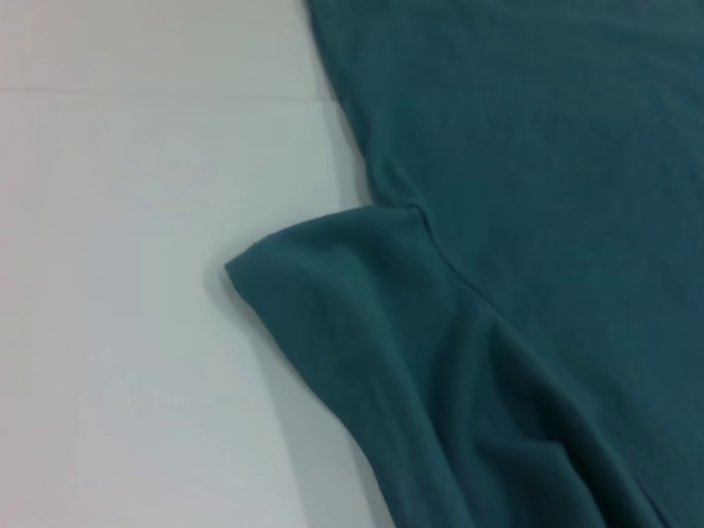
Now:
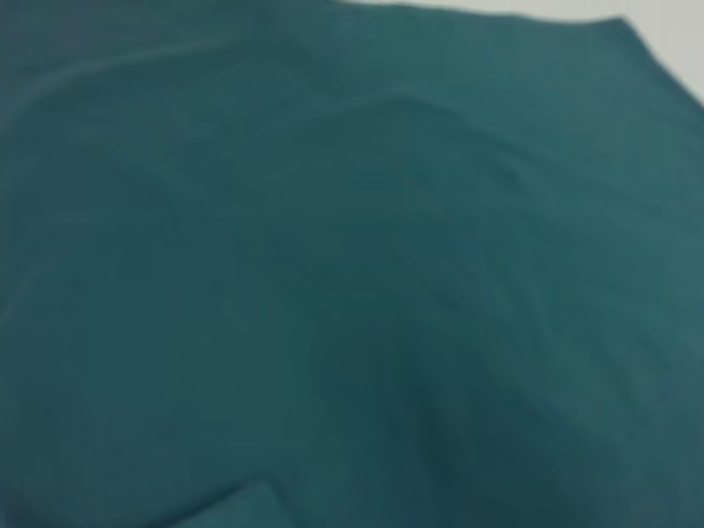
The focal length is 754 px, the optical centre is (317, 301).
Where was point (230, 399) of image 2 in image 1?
[536, 133]
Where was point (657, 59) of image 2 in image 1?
out of view
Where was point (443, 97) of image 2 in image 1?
out of view
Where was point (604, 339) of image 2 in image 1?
out of view
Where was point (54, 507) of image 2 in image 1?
[428, 174]
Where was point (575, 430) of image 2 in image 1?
out of view
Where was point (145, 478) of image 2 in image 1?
[487, 170]
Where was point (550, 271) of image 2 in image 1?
out of view
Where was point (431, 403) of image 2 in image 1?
[691, 161]
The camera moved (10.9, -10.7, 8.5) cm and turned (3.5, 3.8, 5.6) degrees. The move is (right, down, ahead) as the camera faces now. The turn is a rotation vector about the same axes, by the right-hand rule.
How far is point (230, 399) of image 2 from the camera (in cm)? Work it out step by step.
Same point in image 1: (536, 133)
Lens distortion: small
Without the rotation = (536, 133) rotated by (-3.5, -3.8, -5.6) degrees = (466, 165)
Disparity in x = 466 - 230 = 236 px
Pixels from centre = 466 - 317 = 149 px
Depth = (focal length * move right - pixels from centre * move ahead) / disparity = (754 * 10.9 - 149 * 8.5) / 236 = (8218.6 - 1266.5) / 236 = 6952.1 / 236 = 29.5 cm
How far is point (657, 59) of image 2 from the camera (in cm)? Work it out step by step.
Same point in image 1: out of view, so can't triangulate
Depth by eye: about 60.5 cm
